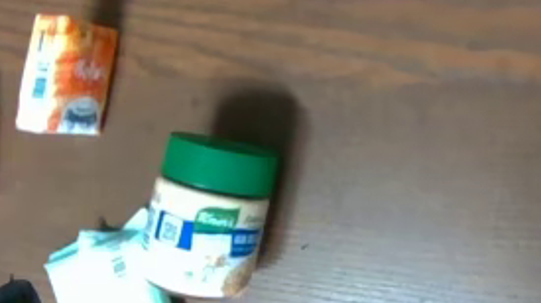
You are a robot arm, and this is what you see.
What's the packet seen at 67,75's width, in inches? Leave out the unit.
2
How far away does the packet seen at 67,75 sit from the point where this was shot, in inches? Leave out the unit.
16
